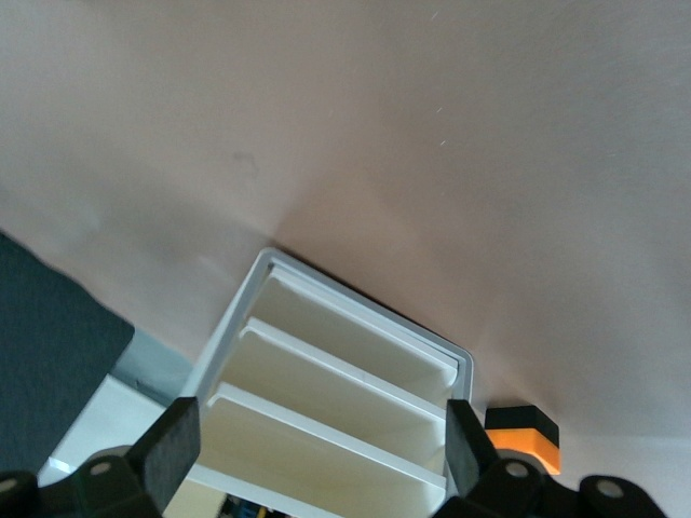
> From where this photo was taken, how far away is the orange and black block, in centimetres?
55.2 cm.
